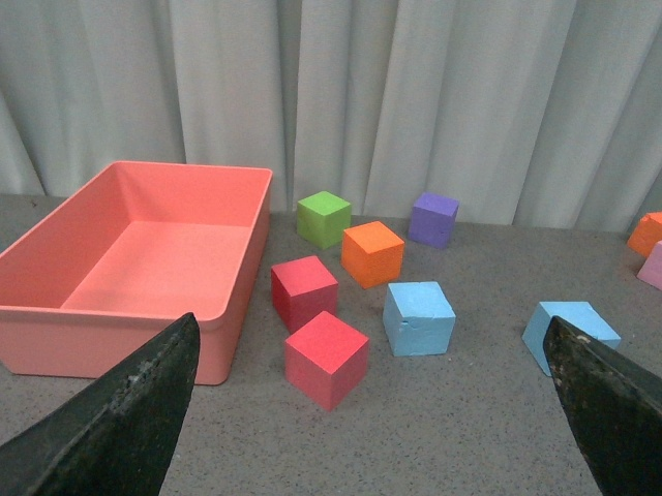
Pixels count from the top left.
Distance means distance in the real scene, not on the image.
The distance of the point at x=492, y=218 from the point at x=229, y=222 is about 455 mm.
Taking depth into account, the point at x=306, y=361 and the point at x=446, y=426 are 147 mm apart.
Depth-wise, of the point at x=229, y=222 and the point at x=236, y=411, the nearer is the point at x=236, y=411.
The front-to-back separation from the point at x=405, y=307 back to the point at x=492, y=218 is 287 mm.
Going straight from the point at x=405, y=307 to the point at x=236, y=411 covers 200 mm.
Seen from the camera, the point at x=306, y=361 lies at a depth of 379 mm.
